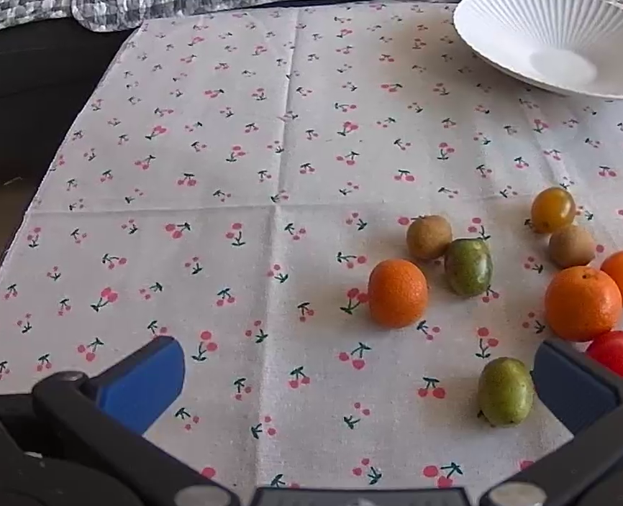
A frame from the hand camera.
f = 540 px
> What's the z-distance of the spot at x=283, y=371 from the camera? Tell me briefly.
Maybe 27.8 centimetres.
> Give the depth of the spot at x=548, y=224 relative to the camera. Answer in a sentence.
Its depth is about 30.8 centimetres.
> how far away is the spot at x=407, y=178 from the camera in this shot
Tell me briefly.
About 36.4 centimetres.
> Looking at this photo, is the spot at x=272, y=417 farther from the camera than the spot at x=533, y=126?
No.
